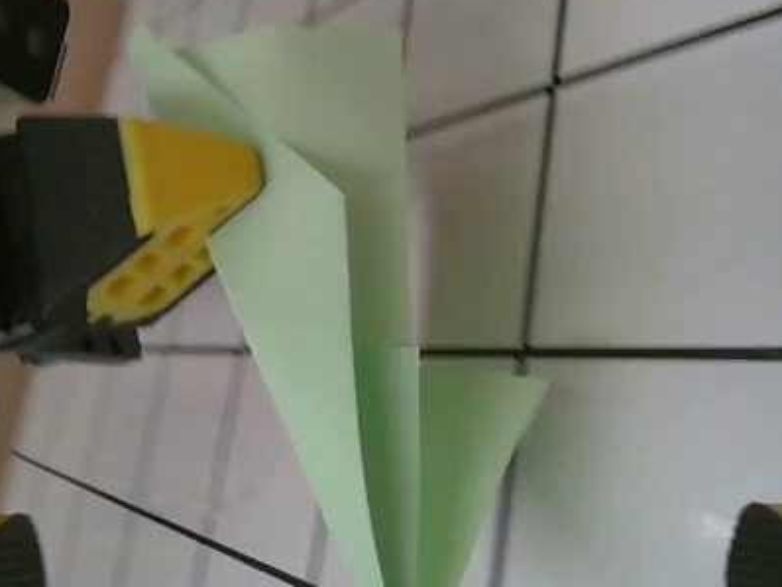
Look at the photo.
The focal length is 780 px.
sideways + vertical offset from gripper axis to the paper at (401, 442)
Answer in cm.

It's 0.6 centimetres right and 5.9 centimetres down.

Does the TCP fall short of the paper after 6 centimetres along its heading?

Yes.

